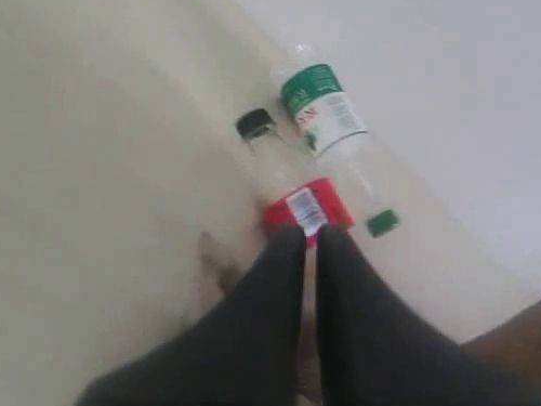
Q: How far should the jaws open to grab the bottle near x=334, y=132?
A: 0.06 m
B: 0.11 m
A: A: 0.06 m
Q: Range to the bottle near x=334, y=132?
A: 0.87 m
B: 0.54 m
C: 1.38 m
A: B: 0.54 m
